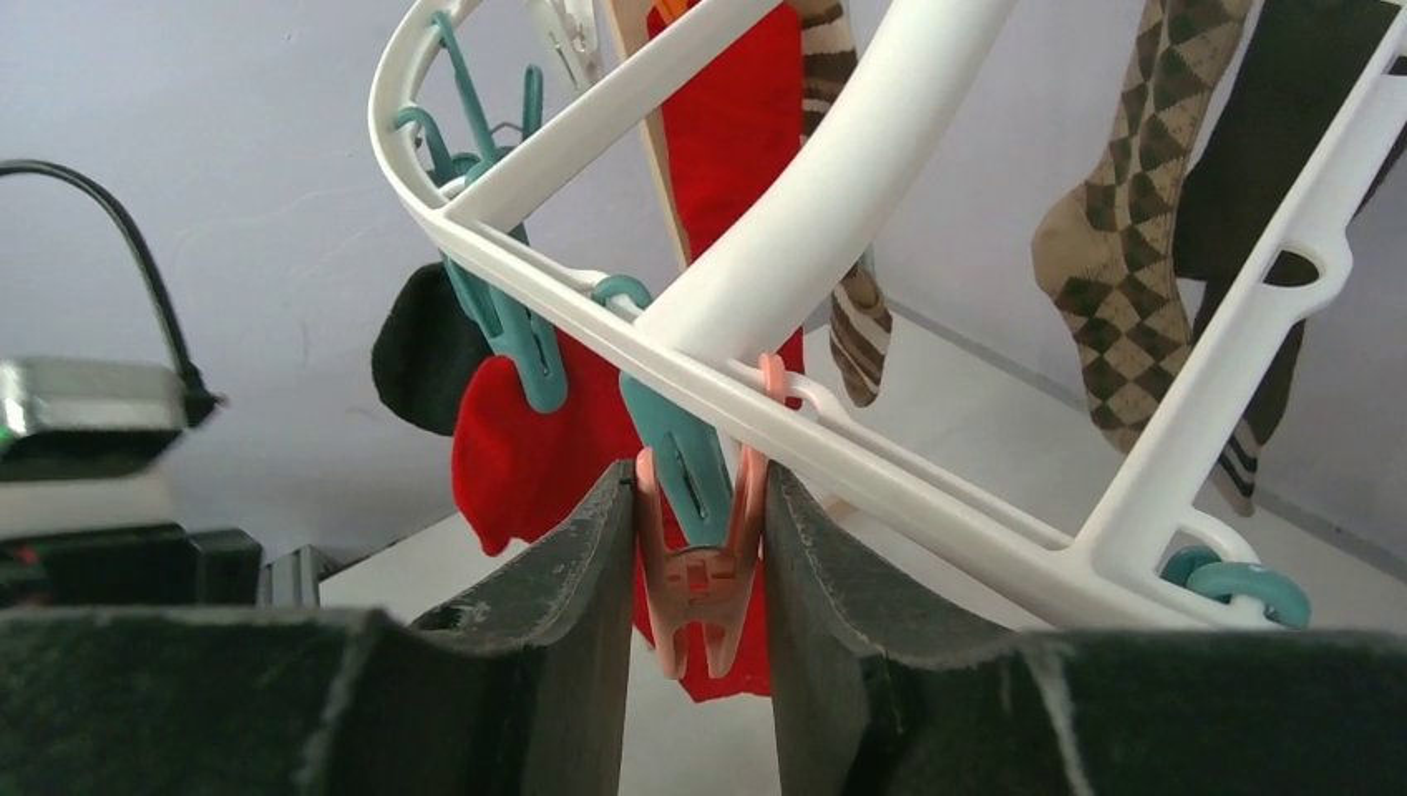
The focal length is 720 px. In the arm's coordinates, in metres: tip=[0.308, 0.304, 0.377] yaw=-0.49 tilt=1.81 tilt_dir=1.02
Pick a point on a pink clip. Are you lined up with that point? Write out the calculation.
Pink clip: pixel (697, 581)
Spot straight below the gripper: (694, 483)
Gap right in the picture ≈ 0.001 m
Gap up in the picture ≈ -0.023 m
Picture right, in the arm's axes = (cos(yaw), sin(yaw)) = (cos(-0.49), sin(-0.49)) = (0.882, -0.471)
Picture up, in the arm's axes = (-sin(yaw), cos(yaw)) = (0.471, 0.882)
Move = gap right × picture right + gap up × picture up = 0.001 × (0.882, -0.471) + (-0.023) × (0.471, 0.882) = (-0.010, -0.021) m
Target = tip + move = (0.308, 0.304) + (-0.010, -0.021) = (0.298, 0.283) m
Distance to move = √((-0.010)² + (-0.021)²) = 0.023 m
Lined up (within 0.02 m)? 0.023 ≥ 0.02, so no
